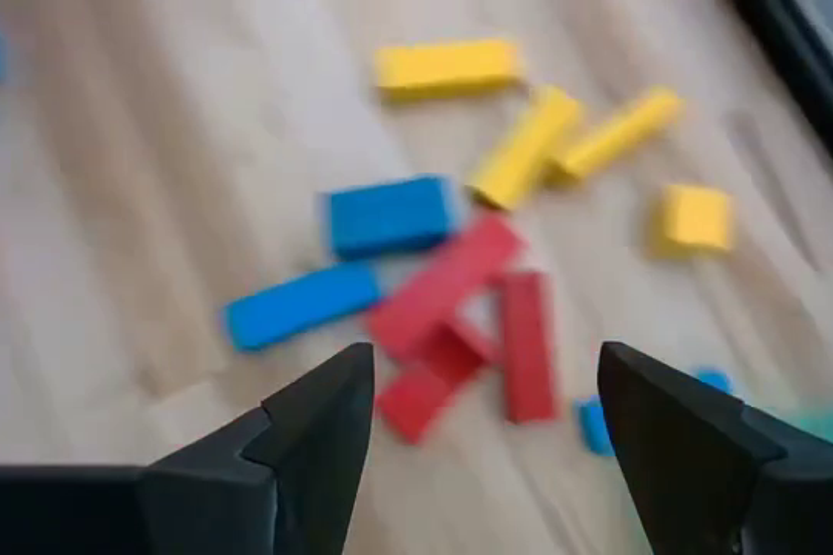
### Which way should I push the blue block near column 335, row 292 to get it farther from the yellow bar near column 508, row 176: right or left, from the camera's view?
left

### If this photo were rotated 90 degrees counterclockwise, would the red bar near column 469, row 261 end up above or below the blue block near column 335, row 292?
above

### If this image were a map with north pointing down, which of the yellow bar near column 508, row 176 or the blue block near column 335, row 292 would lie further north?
the blue block

